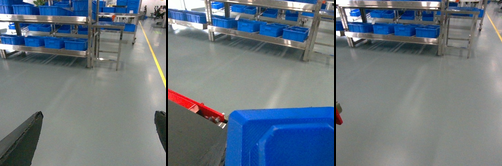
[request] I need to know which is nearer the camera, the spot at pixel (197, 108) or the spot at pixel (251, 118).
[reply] The spot at pixel (251, 118)
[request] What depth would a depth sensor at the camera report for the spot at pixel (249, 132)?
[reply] 0.07 m
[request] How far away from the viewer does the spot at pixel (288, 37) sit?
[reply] 2.37 m
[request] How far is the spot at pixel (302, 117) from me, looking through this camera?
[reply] 0.07 m
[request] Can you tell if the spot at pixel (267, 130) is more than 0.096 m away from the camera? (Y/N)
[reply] N
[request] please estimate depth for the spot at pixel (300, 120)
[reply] 0.07 m
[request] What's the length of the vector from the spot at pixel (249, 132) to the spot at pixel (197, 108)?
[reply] 0.45 m
